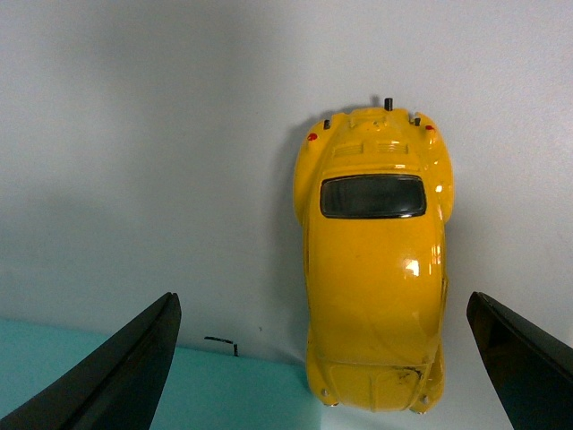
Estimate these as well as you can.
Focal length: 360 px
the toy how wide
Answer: 1.3 inches
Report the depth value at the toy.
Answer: 3.2 inches
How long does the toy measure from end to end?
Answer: 3.3 inches
